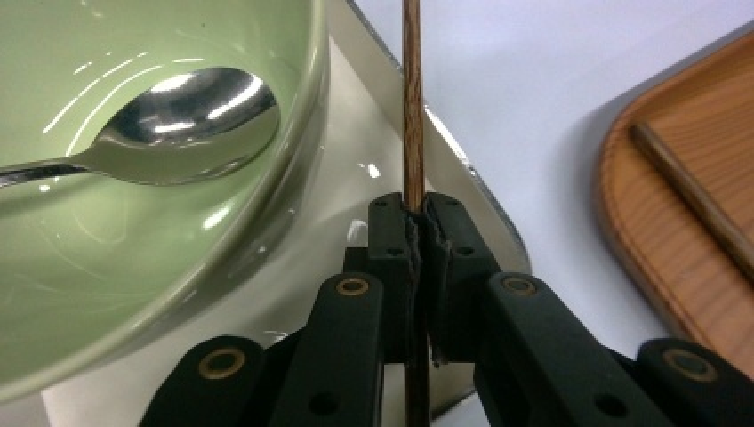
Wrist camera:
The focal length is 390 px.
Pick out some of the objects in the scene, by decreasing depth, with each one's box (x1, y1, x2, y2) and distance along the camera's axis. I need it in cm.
- brown wooden tray: [596, 32, 754, 377]; 11.5 cm
- green bowl: [0, 0, 329, 400]; 11.3 cm
- metal spoon: [0, 68, 279, 187]; 10.5 cm

